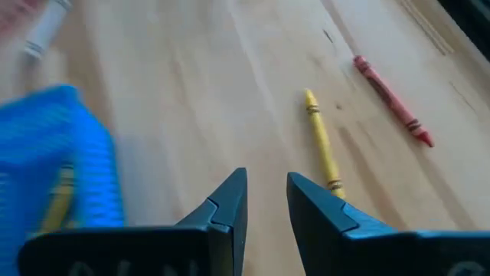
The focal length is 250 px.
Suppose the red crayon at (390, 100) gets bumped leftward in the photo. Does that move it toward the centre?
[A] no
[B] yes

B

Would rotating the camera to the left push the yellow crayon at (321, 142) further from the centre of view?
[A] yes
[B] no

A

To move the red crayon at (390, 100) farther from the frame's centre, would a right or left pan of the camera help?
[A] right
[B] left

B

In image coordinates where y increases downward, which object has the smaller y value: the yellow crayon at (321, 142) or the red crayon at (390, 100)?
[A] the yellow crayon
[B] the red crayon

B

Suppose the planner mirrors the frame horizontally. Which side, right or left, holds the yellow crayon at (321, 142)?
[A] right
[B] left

B

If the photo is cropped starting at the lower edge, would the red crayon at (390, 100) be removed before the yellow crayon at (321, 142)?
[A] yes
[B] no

B

